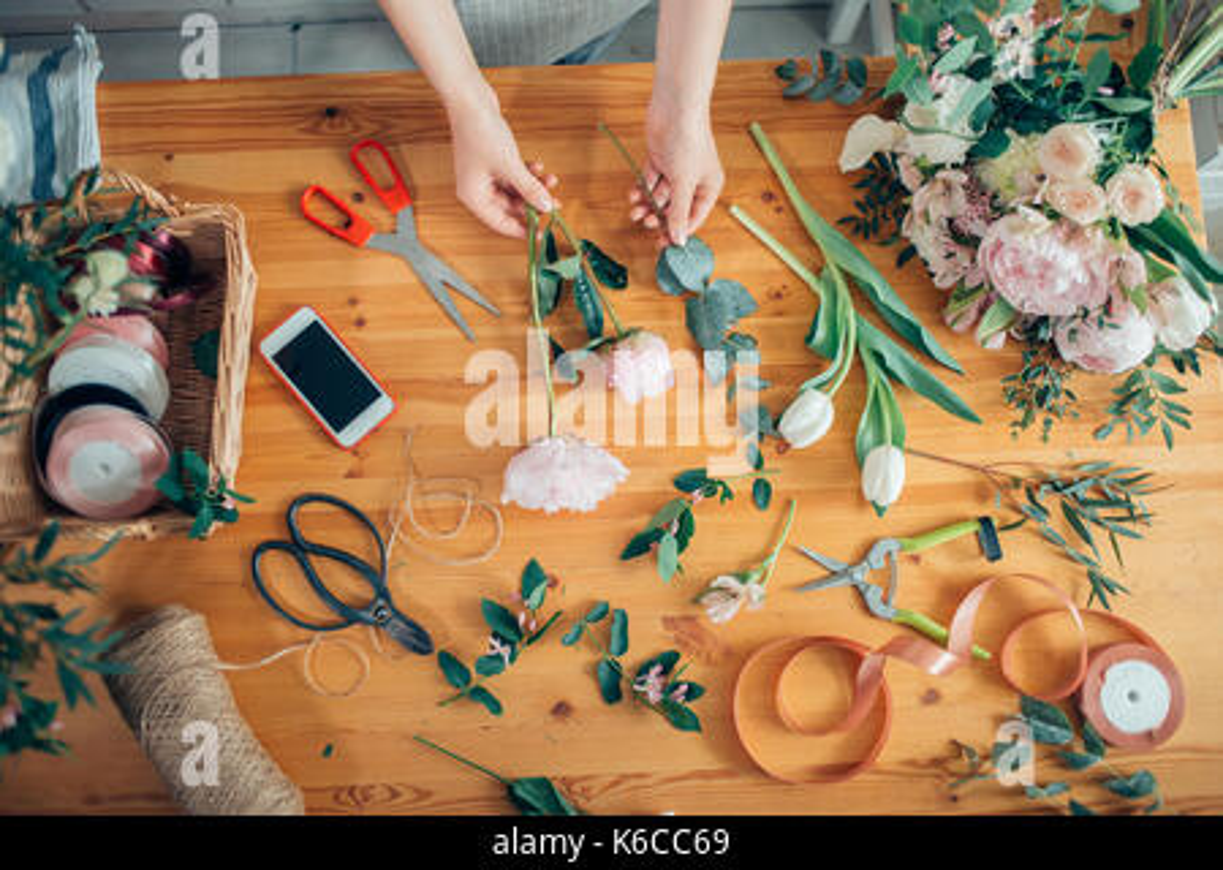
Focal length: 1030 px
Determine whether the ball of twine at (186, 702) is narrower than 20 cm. Yep.
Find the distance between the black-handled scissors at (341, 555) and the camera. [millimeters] About 948 mm.
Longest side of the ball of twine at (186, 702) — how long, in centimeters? My estimate is 19.6 cm.
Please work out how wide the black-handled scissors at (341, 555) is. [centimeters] 11.1 cm, roughly.
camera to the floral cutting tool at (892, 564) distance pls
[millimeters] Its depth is about 958 mm.
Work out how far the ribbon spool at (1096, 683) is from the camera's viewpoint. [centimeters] The camera is 94.2 cm from the ribbon spool at (1096, 683).
